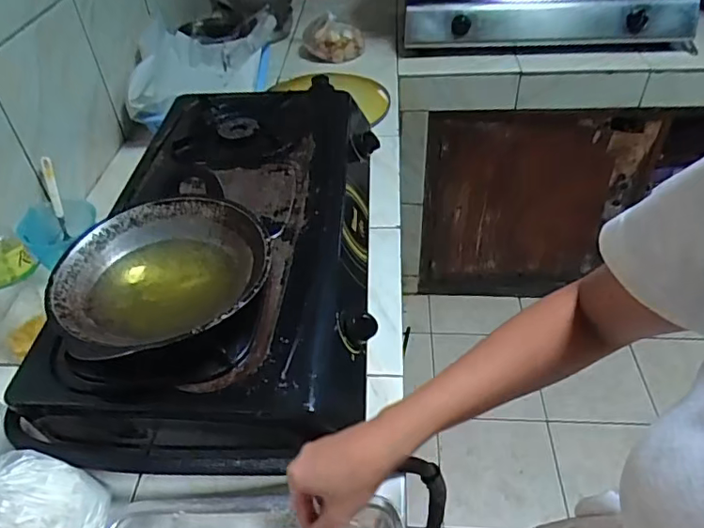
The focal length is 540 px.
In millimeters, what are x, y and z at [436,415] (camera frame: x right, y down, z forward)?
(64, 116, 416)

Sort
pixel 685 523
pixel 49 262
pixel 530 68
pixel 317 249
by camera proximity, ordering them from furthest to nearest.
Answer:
pixel 530 68 > pixel 49 262 > pixel 317 249 > pixel 685 523

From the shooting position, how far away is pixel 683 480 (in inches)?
8.29

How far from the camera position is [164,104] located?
1.092 meters

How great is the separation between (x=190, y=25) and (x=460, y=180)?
0.829m

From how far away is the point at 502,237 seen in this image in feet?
5.371

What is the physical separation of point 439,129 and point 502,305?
63.7 cm

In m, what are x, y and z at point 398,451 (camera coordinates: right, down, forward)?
(0.035, 0.141, 0.410)

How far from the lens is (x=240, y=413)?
53.6cm

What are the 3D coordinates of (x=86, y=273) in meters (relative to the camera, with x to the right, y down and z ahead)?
(-0.306, 0.012, 0.618)

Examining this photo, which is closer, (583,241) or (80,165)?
(80,165)

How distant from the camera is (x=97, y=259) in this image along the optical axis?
632 mm

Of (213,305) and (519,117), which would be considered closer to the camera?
(213,305)

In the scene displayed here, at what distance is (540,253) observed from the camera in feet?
5.455

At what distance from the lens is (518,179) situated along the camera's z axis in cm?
151.6

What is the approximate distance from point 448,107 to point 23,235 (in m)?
1.003

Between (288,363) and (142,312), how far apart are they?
0.172m

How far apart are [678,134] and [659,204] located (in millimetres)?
1409

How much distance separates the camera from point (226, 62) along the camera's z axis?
1.305 m

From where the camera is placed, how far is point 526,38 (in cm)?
136.2

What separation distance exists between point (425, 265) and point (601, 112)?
0.654 metres

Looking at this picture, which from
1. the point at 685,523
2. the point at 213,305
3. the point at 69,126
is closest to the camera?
the point at 685,523

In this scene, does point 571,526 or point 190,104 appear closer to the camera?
point 571,526
